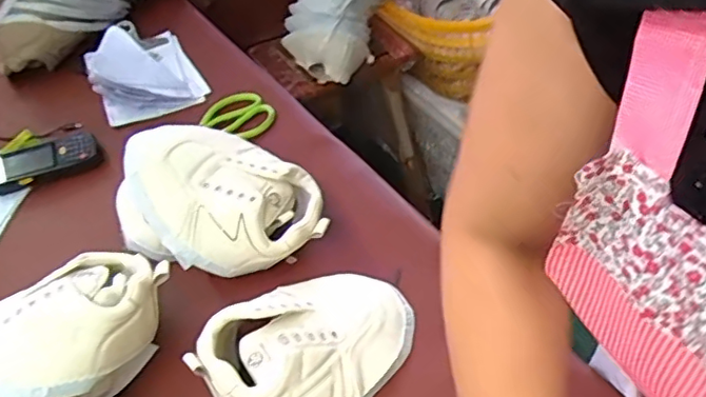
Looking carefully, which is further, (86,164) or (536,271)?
(86,164)

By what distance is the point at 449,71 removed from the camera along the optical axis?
4.600ft

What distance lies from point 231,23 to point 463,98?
56.5 cm

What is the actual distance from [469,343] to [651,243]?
0.179m

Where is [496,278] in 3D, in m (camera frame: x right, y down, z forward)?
(0.092, 0.051, 0.388)

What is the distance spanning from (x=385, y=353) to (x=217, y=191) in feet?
0.814

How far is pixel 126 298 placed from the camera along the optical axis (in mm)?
558

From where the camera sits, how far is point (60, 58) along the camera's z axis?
1.074 m

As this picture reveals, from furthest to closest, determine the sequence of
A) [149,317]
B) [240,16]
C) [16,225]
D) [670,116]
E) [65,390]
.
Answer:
[240,16] > [16,225] > [149,317] > [65,390] > [670,116]

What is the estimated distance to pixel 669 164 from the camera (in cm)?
22.1

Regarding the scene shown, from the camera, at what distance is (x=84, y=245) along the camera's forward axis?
0.891 m

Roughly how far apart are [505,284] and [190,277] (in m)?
0.385

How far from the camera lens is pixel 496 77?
32.3 centimetres

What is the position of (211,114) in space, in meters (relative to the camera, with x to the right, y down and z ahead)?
(-0.212, -0.125, 0.918)

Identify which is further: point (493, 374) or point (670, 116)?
point (493, 374)

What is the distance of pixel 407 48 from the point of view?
1.326m

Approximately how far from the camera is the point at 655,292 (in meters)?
0.244

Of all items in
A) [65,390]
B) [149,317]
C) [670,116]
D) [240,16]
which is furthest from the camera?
[240,16]

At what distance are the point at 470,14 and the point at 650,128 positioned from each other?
1334 millimetres

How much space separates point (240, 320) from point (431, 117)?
99.6 centimetres

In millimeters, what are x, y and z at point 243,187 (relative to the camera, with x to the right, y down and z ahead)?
(-117, -11, 656)

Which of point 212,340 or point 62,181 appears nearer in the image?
point 212,340

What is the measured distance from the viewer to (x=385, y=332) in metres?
0.604
